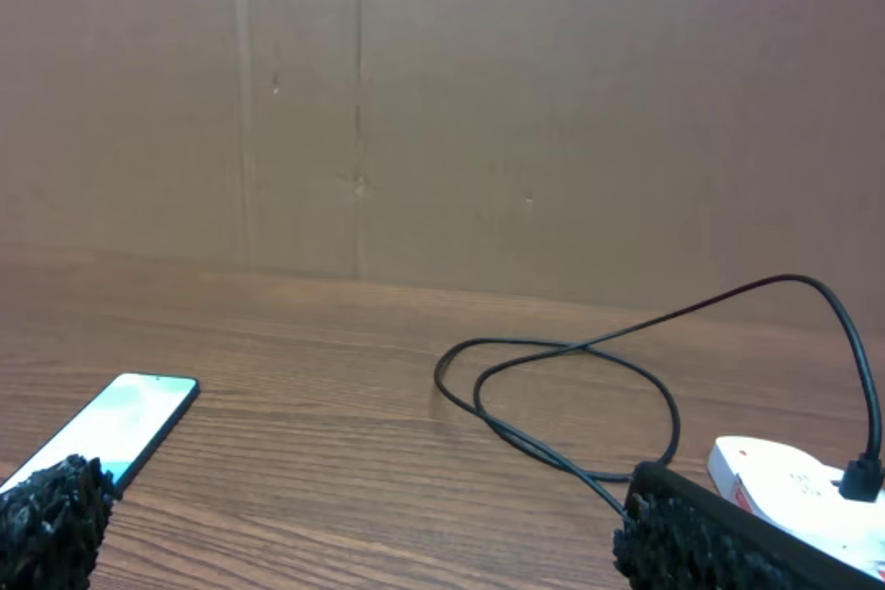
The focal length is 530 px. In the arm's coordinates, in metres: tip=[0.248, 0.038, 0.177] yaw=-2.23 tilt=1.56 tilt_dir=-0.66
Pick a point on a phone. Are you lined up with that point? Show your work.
Phone: at (125, 420)
Going straight down, the gripper lands: below the image
Error right in the image: about -0.183 m
Error up in the image: about 0.244 m
Image right, in the arm's axes = (cos(yaw), sin(yaw)) = (cos(-2.23), sin(-2.23)) = (-0.612, -0.790)
Image up, in the arm's axes = (-sin(yaw), cos(yaw)) = (0.790, -0.612)
Move = error right * image right + error up * image up = -0.183 * (-0.612, -0.790) + 0.244 * (0.790, -0.612) = (0.305, -0.005) m
Goal = tip + move = (0.248, 0.038) + (0.305, -0.005) = (0.553, 0.033) m
Distance to move = sqrt(0.305^2 + (-0.005)^2) = 0.305 m
Lined up (within 0.02 m)? 0.305 >= 0.02, so no
